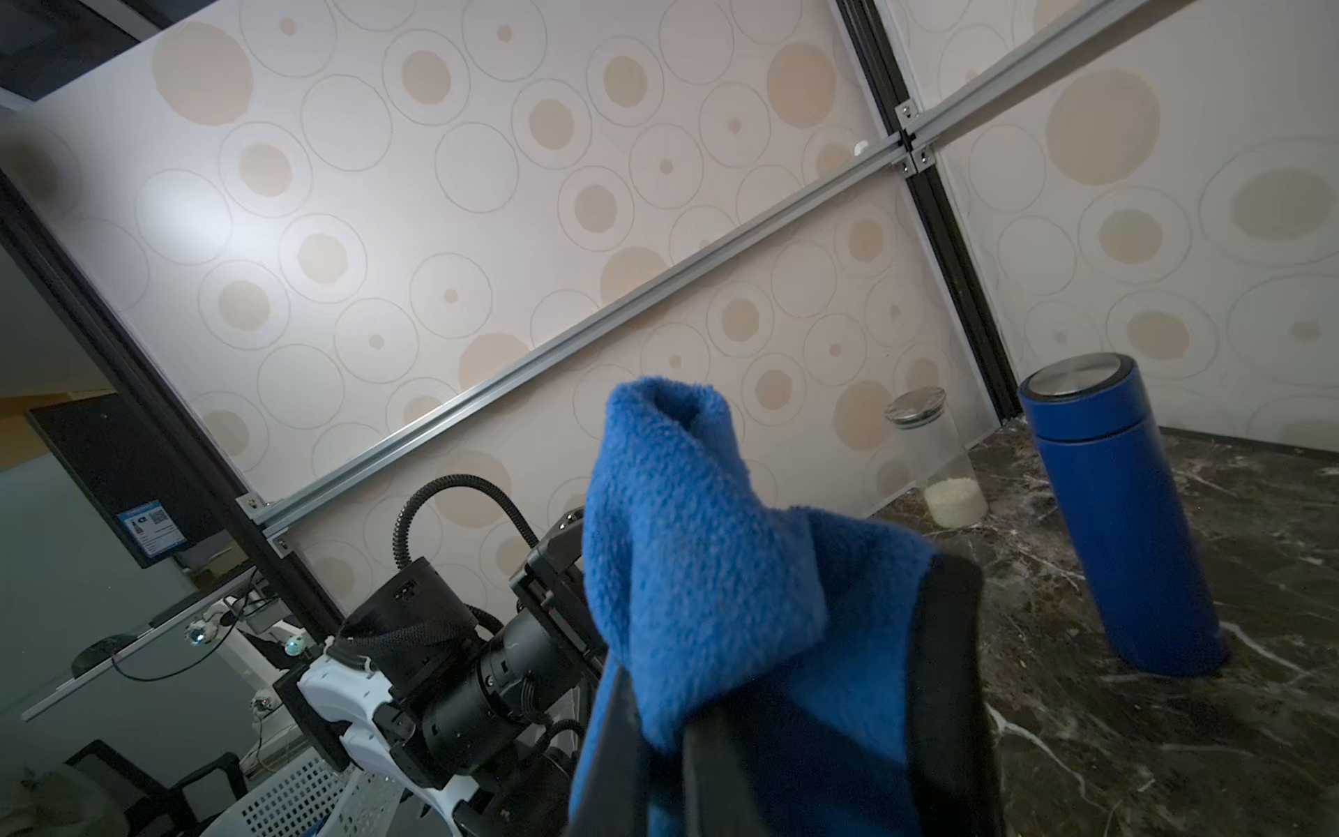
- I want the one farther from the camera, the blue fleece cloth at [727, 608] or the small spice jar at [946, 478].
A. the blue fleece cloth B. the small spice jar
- B
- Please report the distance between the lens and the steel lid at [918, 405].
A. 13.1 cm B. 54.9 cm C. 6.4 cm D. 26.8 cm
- B
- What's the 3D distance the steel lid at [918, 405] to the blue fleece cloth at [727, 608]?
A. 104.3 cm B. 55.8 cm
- B
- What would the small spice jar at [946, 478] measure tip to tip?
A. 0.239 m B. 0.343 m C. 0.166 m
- C
